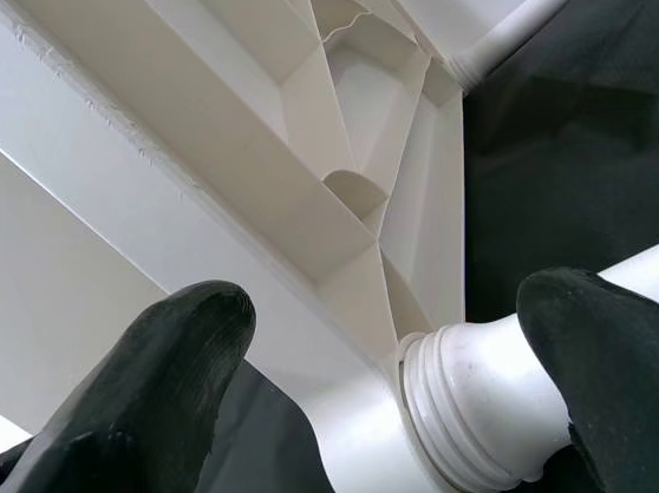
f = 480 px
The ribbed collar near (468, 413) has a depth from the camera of twelve centimetres.
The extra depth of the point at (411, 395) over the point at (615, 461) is six centimetres.
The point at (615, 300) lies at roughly eight centimetres from the camera.
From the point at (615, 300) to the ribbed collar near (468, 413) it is six centimetres.
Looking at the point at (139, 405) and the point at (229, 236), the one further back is the point at (229, 236).
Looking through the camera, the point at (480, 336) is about thirteen centimetres away.
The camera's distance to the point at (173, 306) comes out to eight centimetres.
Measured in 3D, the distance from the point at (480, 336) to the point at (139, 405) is ten centimetres.
